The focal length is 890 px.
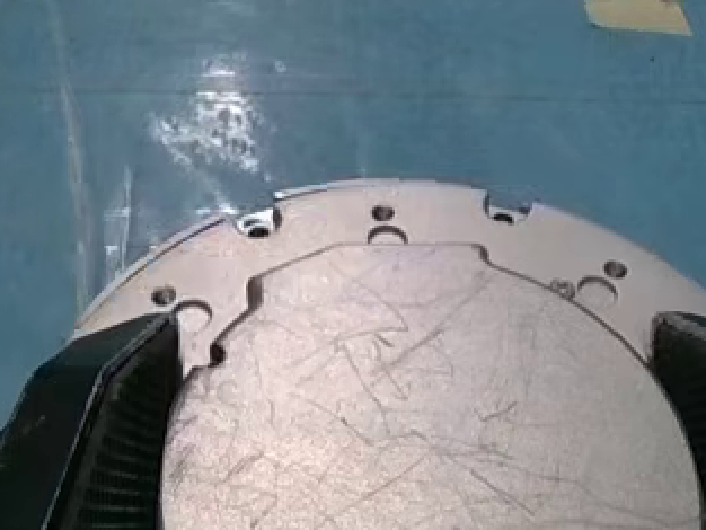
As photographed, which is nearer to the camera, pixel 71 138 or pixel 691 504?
pixel 691 504

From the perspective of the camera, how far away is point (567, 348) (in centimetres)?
9.4

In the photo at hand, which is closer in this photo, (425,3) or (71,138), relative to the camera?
(71,138)

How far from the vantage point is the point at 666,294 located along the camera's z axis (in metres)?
0.108

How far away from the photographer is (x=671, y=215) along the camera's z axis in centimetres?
17.8

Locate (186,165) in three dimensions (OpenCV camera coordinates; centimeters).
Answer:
(-3.3, -1.9, 17.5)

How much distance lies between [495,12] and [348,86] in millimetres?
45

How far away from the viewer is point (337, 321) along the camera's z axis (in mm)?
95

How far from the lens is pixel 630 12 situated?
21.7 centimetres

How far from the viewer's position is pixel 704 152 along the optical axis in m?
0.190

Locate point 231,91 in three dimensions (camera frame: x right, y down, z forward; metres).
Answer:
(-0.026, -0.037, 0.189)

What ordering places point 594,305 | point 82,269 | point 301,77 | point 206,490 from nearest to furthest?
point 206,490
point 594,305
point 82,269
point 301,77

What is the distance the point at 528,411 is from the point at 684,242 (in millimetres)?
100

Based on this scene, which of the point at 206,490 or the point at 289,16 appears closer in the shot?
the point at 206,490

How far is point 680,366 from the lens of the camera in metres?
0.095

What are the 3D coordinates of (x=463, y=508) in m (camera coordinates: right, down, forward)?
(0.010, 0.022, 0.080)

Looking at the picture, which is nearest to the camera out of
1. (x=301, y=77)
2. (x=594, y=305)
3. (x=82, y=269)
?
(x=594, y=305)

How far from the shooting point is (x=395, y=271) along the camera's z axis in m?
0.100

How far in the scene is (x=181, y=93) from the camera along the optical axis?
187mm

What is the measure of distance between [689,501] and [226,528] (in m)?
0.042

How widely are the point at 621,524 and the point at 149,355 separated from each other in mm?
46

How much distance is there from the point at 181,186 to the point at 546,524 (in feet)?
0.368

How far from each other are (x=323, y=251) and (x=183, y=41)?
4.39 inches
